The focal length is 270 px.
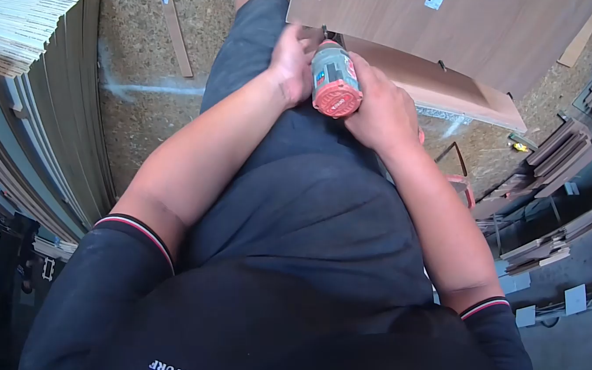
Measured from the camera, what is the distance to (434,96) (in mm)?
573

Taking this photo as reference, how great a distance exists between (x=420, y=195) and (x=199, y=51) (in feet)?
3.483

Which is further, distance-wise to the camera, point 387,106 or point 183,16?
point 183,16

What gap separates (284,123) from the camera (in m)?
0.373

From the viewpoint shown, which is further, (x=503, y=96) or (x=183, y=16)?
(x=183, y=16)

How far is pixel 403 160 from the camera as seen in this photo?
30.9 centimetres

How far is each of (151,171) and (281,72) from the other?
0.666 feet

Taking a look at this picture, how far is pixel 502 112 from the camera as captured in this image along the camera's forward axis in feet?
2.038

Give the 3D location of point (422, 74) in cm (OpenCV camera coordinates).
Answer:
(34.5, -29.1, 63.2)

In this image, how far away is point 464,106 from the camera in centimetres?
57.9

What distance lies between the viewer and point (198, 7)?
810 mm

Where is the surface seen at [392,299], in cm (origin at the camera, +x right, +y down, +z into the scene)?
(8.4, 10.2, 21.2)

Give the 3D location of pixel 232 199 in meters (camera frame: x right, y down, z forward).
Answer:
(-0.070, 0.017, 0.295)

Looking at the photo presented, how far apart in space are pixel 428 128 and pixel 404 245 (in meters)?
1.423

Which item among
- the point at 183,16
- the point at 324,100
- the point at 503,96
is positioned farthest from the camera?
the point at 183,16

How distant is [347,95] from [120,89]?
135.7 cm

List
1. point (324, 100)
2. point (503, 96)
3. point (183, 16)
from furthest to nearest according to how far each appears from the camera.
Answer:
point (183, 16), point (503, 96), point (324, 100)

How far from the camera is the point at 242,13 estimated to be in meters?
0.440

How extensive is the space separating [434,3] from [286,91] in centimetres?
30.2

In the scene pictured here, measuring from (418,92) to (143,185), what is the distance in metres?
0.600

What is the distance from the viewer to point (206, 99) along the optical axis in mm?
381

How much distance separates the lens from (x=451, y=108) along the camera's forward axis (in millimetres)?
573
